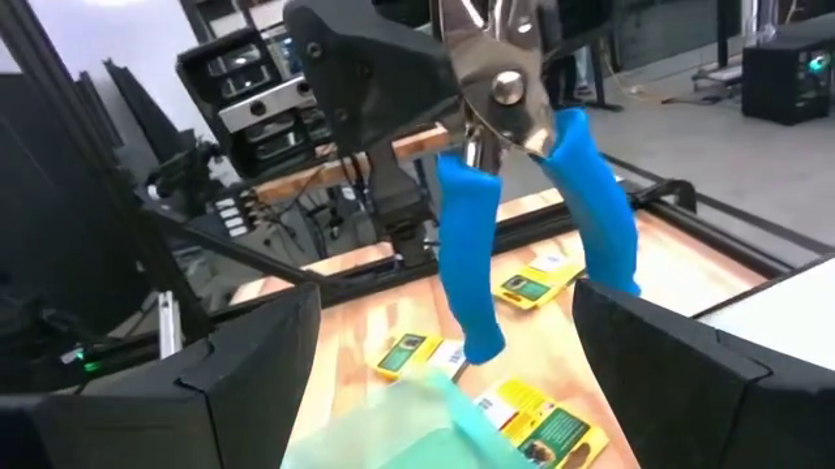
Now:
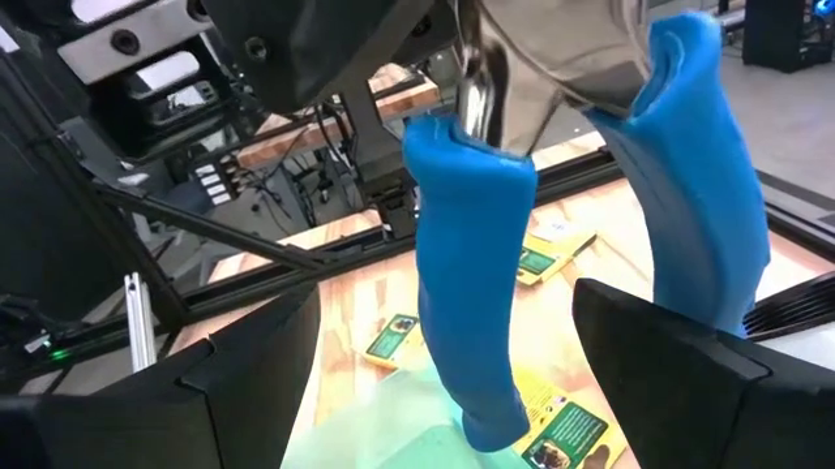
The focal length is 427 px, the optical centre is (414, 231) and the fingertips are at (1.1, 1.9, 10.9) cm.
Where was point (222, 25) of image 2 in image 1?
[320, 99]
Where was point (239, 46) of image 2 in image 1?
[331, 112]
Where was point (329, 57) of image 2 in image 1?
[391, 120]
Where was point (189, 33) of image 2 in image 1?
[296, 103]
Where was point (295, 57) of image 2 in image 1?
[364, 119]
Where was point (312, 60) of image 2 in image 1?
[377, 121]
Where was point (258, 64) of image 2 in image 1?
[341, 123]
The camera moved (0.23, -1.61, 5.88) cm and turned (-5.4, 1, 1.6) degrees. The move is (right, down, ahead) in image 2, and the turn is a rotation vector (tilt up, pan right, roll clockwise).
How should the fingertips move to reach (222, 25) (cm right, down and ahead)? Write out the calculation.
Same point in image 1: (320, 99)
Lens distortion: small
Without the rotation = (320, 99) rotated by (5.4, -1, -1.6) degrees = (304, 56)
Parallax in x = 304 - 222 = 82 px
Pixels from centre = 304 - 414 = -110 px
Depth = (focal length * move right - pixels from centre * move ahead) / parallax = (427 * 0.23 - (-110) * 5.88) / 82 = (98.21 - (-646.8)) / 82 = 745.01 / 82 = 9.1 cm
Right of the camera = (x - centre x) * depth / focal length = (222 - 414) * 9.1 / 427 = -4.1 cm
Down from the camera = (y - centre y) * depth / focal length = (25 - 231) * 9.1 / 427 = -4.4 cm
Offset = (right, down, depth) - fingertips = (-4.1, -4.4, 9.1) - (1.1, 1.9, 10.9) = (-5.2, -6.3, -1.8) cm
Between the fingers? no
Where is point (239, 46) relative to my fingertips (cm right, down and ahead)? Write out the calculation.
Same point in image 1: (331, 112)
Lens distortion: small
Without the rotation = (331, 112) rotated by (5.4, -1, -1.6) degrees = (317, 69)
Parallax in x = 317 - 239 = 78 px
Pixels from centre = 317 - 414 = -97 px
Depth = (focal length * move right - pixels from centre * move ahead) / parallax = (427 * 0.23 - (-97) * 5.88) / 78 = (98.21 - (-570.36)) / 78 = 668.57 / 78 = 8.6 cm
Right of the camera = (x - centre x) * depth / focal length = (239 - 414) * 8.6 / 427 = -3.5 cm
Down from the camera = (y - centre y) * depth / focal length = (46 - 231) * 8.6 / 427 = -3.7 cm
Offset = (right, down, depth) - fingertips = (-3.5, -3.7, 8.6) - (1.1, 1.9, 10.9) = (-4.6, -5.6, -2.3) cm
Between the fingers? no
